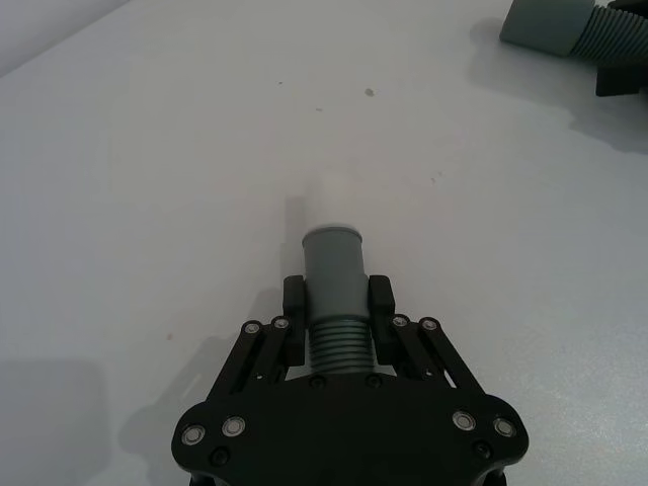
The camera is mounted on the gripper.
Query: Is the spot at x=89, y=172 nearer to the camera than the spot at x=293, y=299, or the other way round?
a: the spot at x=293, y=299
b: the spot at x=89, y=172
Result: a
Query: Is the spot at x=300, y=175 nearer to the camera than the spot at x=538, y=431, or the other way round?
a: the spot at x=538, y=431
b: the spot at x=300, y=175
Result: a
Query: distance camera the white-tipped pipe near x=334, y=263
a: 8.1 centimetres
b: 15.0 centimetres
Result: b
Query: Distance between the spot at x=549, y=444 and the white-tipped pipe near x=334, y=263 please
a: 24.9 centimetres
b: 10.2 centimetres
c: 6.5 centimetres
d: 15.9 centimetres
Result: b
